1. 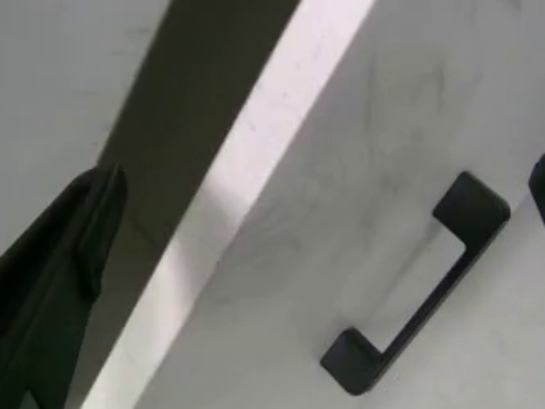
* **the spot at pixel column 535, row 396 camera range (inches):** 21.8
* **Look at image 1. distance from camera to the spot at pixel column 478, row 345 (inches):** 23.3
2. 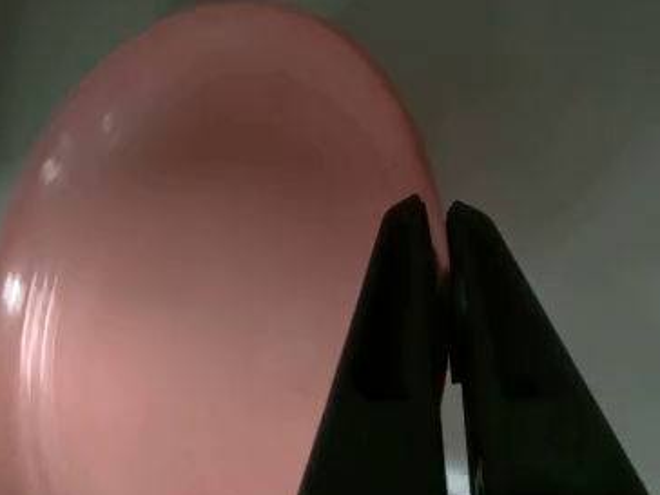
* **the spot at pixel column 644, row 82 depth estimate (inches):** 8.0
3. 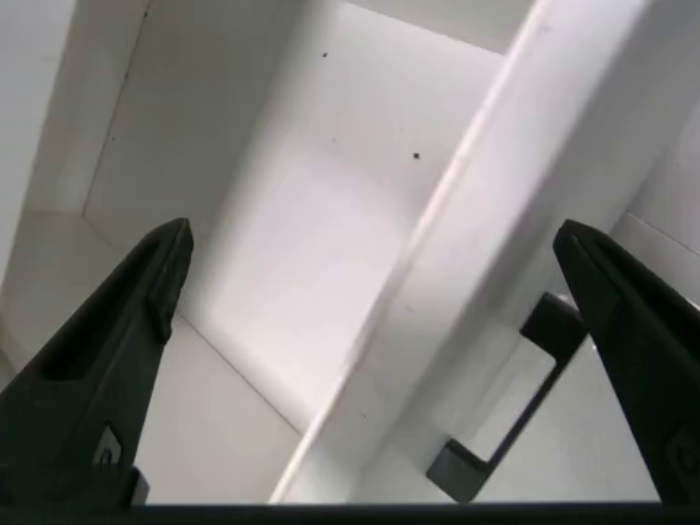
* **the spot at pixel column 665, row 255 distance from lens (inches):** 13.7
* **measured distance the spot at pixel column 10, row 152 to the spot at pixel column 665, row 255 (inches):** 15.8
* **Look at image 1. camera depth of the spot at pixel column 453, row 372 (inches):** 23.9
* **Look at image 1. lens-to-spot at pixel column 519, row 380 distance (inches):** 22.2
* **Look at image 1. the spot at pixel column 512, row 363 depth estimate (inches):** 22.4
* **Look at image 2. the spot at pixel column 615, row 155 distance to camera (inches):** 7.6
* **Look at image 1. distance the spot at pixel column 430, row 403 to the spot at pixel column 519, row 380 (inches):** 4.3
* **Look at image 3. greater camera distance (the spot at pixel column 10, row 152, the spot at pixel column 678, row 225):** spot at pixel column 678, row 225
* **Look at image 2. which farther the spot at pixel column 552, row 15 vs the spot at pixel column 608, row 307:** spot at pixel column 552, row 15
